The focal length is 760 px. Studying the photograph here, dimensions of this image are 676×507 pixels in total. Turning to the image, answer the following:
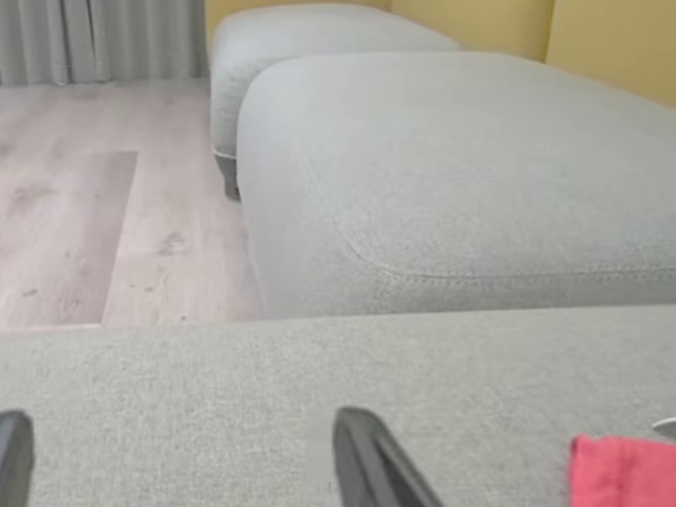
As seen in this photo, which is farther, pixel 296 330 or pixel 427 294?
pixel 427 294

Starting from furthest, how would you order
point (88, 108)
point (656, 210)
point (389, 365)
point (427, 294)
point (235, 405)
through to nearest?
point (88, 108) → point (656, 210) → point (427, 294) → point (389, 365) → point (235, 405)

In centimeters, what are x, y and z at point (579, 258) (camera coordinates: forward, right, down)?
(64.1, 18.3, 0.7)

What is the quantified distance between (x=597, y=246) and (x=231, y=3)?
2.520 m

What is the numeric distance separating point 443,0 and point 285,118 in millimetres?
1271

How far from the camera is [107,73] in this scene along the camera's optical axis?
11.656 ft

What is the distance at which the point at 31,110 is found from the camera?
2887 millimetres

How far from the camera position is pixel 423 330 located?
0.433m

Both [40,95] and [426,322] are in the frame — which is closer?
[426,322]

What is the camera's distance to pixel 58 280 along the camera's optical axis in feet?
4.560

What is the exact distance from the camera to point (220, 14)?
116.18 inches

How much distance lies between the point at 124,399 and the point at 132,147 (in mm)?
2145

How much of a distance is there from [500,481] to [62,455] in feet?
0.575

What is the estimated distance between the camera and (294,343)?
41.2cm

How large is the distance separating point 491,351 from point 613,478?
0.419 feet

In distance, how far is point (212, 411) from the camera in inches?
13.19

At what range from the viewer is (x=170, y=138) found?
250.5cm

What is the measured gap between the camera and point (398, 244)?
0.660 m

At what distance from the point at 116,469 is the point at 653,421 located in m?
0.224

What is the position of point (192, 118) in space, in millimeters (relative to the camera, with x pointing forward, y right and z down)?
(2788, -525, -485)

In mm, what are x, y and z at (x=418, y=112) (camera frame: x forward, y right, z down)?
(1026, 94, -173)

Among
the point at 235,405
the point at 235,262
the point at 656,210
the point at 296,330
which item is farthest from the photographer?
the point at 235,262

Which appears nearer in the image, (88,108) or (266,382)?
(266,382)
